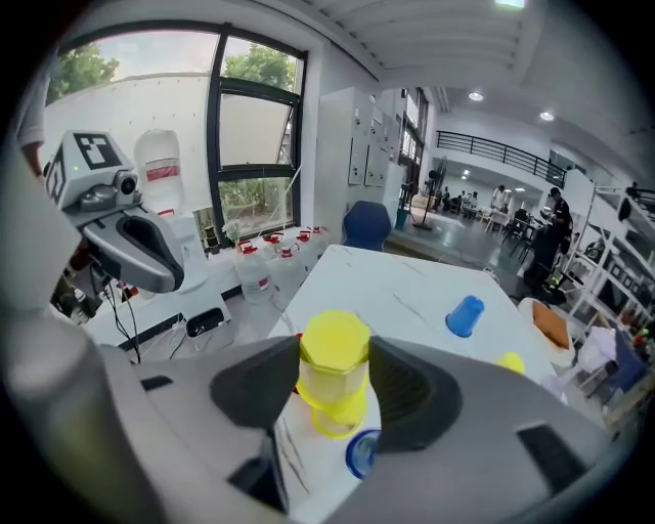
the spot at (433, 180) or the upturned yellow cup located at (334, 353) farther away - the spot at (433, 180)
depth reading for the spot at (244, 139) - 117 cm
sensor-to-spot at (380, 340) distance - 10 cm
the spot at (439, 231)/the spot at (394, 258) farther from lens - the spot at (439, 231)
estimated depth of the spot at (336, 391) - 10 cm
